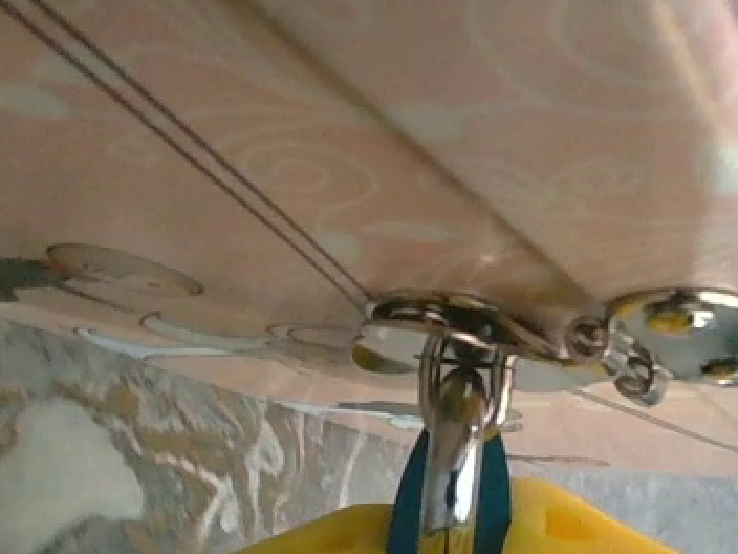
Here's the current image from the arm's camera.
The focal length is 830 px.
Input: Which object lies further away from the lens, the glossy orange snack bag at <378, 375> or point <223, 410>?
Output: No glossy orange snack bag in view, so I can't say.
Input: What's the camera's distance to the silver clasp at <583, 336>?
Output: Its depth is about 7.2 cm.
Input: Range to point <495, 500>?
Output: Roughly 8.1 cm.
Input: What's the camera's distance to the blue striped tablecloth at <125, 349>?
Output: I can't see the blue striped tablecloth here.
